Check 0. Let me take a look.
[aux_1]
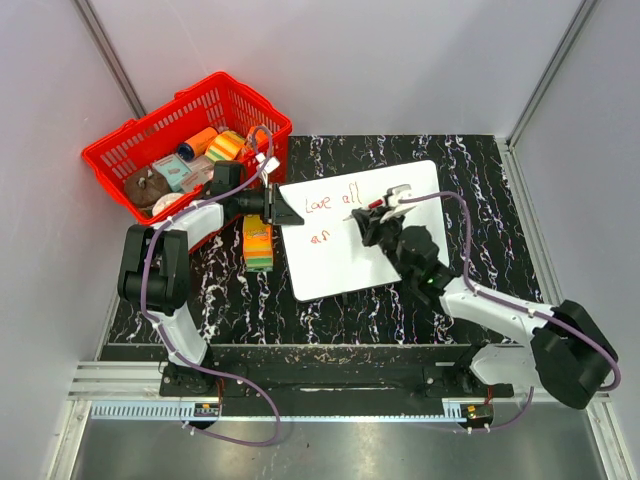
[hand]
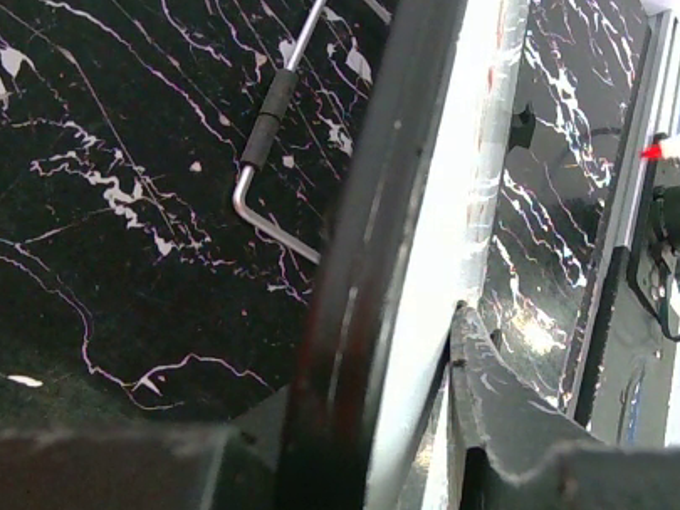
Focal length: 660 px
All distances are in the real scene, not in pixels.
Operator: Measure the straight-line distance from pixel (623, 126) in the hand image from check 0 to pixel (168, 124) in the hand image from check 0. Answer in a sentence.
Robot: Between pixel (623, 126) in the hand image from check 0 and pixel (168, 124) in the hand image from check 0, the distance is 48.1 cm.
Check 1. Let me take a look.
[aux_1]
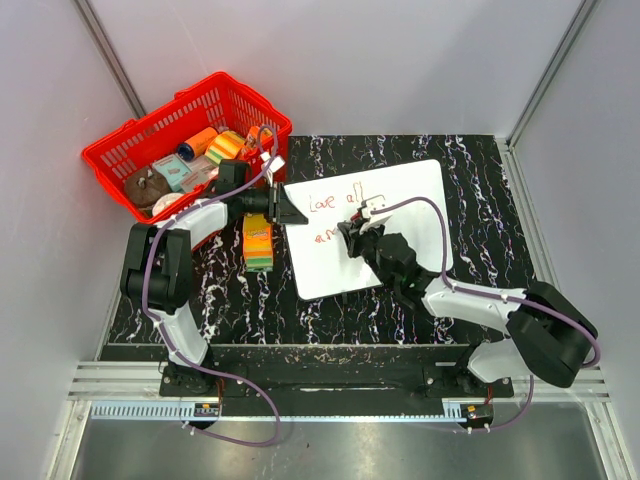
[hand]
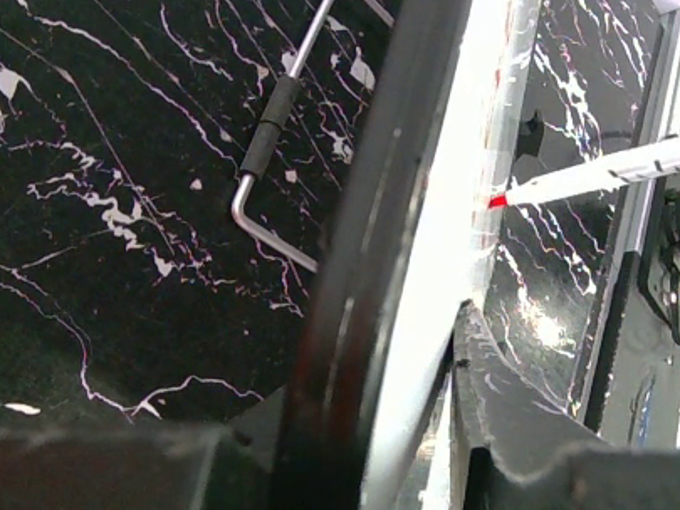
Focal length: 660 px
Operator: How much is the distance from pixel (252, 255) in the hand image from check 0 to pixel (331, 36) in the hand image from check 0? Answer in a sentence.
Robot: Taking depth into account, pixel (252, 255) in the hand image from check 0 and pixel (331, 36) in the hand image from check 0 are 13.0 cm apart.
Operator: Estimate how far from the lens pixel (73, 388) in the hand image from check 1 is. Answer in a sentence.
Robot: From the lens, pixel (73, 388) in the hand image from check 1 is about 23.2 cm away.
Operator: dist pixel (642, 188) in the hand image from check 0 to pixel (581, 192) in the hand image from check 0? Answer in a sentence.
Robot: The estimated distance from pixel (581, 192) in the hand image from check 0 to pixel (642, 188) in the hand image from check 0 is 11.3 cm.
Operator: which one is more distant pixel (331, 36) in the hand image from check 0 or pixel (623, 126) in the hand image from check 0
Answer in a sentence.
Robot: Comparing how far pixel (331, 36) in the hand image from check 0 and pixel (623, 126) in the hand image from check 0 are from the camera, the farther is pixel (623, 126) in the hand image from check 0.
